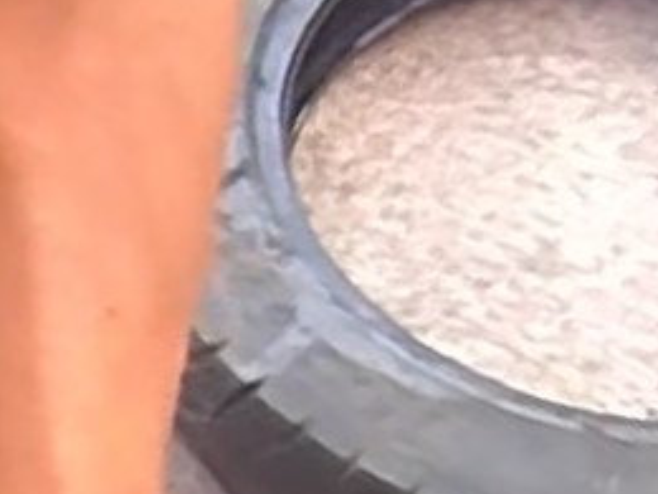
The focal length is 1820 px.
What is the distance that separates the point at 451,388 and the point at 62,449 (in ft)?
0.77

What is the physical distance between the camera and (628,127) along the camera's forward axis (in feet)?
2.15

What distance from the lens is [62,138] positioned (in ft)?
0.91

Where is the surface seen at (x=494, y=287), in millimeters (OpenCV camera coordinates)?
(55, 14, 605)

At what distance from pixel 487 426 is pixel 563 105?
203 millimetres

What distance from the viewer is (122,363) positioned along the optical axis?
0.28 meters

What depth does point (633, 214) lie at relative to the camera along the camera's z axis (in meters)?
0.62

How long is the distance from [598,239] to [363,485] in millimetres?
170

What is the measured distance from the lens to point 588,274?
0.61 m

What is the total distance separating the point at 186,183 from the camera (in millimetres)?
291

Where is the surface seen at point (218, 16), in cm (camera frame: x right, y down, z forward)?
(-1.8, -3.7, 29.4)

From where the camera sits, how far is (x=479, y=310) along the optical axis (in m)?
0.60

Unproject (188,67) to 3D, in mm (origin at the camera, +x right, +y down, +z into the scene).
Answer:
(-22, -28, 288)

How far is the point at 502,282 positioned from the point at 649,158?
0.08 m

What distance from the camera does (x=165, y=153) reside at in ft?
0.94

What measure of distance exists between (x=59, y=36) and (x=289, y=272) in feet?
0.83

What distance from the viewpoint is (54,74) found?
27.6 centimetres
